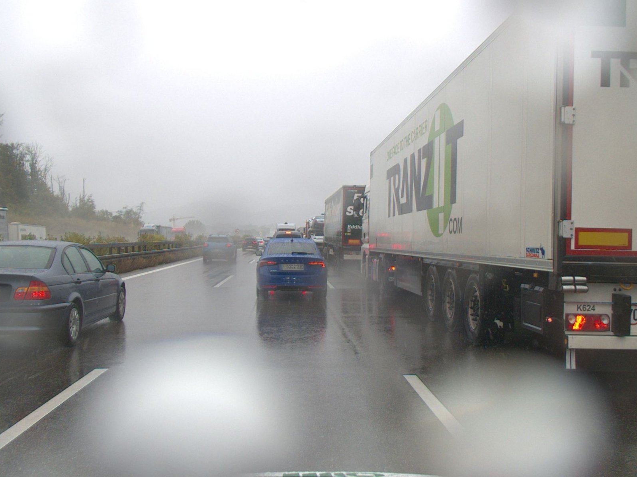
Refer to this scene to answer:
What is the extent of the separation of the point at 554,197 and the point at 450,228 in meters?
4.12

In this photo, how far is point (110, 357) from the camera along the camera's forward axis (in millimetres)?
7905

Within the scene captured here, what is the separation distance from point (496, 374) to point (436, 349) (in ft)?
2.20

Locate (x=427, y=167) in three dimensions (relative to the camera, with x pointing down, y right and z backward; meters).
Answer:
(-1.27, 2.04, -12.08)

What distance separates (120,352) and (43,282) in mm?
1345

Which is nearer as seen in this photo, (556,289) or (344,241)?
(556,289)

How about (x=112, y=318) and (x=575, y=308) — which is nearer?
(x=575, y=308)

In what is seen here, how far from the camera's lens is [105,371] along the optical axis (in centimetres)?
719

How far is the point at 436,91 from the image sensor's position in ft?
37.4

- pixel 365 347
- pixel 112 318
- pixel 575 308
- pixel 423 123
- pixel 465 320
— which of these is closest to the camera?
pixel 575 308

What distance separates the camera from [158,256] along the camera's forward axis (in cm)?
3500

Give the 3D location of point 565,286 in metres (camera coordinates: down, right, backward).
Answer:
(0.44, 2.34, -6.18)

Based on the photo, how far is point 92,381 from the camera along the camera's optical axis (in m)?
6.74

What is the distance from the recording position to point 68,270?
794 centimetres

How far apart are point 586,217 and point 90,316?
5678 millimetres

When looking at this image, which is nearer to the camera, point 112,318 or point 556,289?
point 556,289

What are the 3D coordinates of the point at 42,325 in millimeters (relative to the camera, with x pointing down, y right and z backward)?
(1000, -3317, -7633)

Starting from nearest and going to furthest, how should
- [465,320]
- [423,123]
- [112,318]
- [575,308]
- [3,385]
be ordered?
[575,308], [465,320], [3,385], [112,318], [423,123]

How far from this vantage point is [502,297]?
6.39 m

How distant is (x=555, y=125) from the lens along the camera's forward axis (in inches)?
245

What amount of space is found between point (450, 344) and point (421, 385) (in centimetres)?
71

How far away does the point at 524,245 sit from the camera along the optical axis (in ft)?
20.5

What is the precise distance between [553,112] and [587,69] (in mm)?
468
